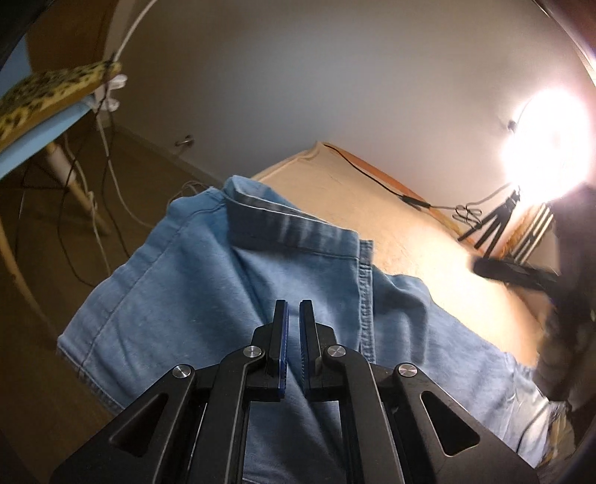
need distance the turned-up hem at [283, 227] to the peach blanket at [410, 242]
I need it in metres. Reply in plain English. Measured in 3D, the distance from the turned-up hem at [283, 227] to the peach blanket at [410, 242] is 0.237 metres.
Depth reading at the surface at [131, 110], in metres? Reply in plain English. Looking through the camera, the surface at [131, 110] is about 0.736 metres away.
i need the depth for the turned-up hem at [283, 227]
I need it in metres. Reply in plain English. In this image, the depth of the turned-up hem at [283, 227] is roughly 0.177 metres.
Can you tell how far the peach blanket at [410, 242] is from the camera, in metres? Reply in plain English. Along the camera's viewing axis, the peach blanket at [410, 242] is 0.322 metres out.
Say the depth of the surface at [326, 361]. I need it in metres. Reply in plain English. The range from the camera to the surface at [326, 361] is 0.074 metres.
